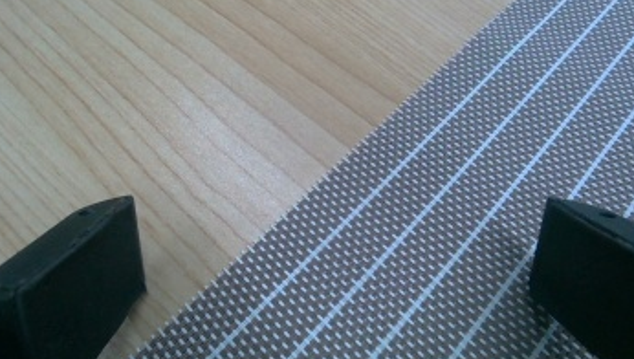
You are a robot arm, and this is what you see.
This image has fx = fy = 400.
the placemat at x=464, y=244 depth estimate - 100 millimeters
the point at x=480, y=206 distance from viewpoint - 105 millimeters
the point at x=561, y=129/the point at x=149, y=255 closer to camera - The point at x=149, y=255
